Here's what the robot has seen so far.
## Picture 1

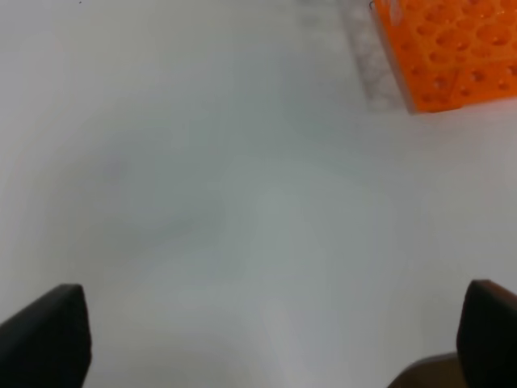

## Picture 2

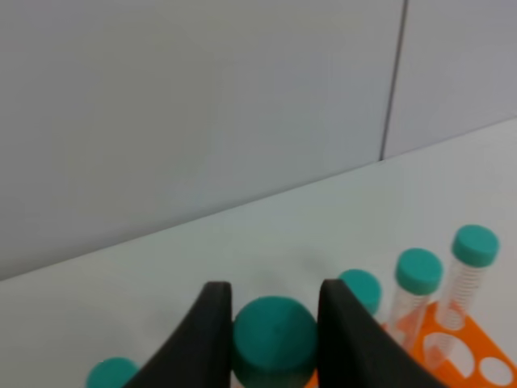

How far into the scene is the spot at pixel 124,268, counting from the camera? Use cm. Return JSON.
{"result_cm": 34.9}

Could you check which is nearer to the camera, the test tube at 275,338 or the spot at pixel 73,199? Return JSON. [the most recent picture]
{"result": "test tube at 275,338"}

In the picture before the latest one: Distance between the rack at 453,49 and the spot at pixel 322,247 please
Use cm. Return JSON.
{"result_cm": 18.1}

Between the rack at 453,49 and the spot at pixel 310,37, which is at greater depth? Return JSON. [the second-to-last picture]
{"result": "spot at pixel 310,37"}

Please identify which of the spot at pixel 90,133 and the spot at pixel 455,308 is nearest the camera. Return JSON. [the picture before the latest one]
{"result": "spot at pixel 455,308"}

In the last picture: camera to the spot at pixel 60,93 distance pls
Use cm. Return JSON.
{"result_cm": 28.5}

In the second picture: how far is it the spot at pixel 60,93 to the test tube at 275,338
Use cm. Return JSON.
{"result_cm": 23.1}

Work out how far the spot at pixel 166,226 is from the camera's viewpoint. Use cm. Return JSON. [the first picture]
{"result_cm": 36.0}

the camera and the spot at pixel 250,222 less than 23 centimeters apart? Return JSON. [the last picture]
{"result": false}

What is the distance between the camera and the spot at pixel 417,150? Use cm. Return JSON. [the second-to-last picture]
{"result_cm": 39.3}

